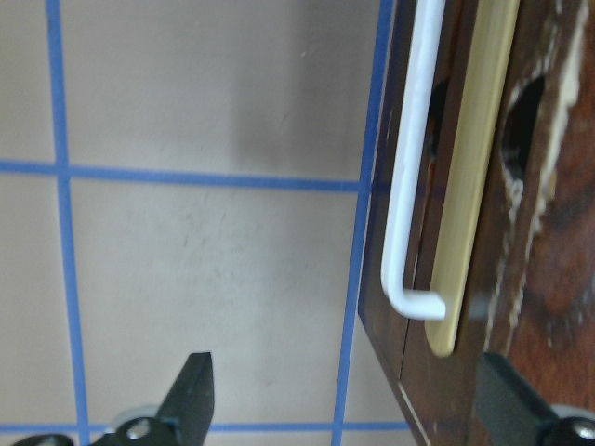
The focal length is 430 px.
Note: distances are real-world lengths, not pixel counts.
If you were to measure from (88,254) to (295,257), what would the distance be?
0.18m

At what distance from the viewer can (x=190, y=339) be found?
39.9cm

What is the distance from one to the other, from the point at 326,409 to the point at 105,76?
1.205 ft

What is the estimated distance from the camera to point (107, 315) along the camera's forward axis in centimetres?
38.5

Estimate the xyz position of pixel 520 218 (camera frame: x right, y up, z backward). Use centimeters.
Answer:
(9.7, 0.3, -18.9)

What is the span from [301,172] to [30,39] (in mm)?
227

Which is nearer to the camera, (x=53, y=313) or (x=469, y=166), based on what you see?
(x=469, y=166)

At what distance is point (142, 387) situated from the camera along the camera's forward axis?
16.04 inches

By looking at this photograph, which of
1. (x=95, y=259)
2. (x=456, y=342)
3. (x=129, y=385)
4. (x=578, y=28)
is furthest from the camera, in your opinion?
(x=129, y=385)

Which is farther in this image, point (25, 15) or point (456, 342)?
point (25, 15)

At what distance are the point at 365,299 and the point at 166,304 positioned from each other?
0.588 ft

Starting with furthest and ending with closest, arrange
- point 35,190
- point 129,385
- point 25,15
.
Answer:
point 129,385
point 35,190
point 25,15

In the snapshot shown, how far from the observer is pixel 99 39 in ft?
1.06

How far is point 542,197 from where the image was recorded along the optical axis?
0.590ft

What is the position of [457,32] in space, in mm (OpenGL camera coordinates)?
(86, 104, -234)

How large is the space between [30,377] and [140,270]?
14.4cm

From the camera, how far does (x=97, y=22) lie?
322 mm

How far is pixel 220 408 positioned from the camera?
1.389ft

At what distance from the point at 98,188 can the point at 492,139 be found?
29.6cm

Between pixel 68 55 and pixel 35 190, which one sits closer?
pixel 68 55

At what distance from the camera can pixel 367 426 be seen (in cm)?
45.6

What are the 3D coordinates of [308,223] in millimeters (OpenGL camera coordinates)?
(7, 1, -383)

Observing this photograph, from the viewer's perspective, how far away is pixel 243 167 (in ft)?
1.19
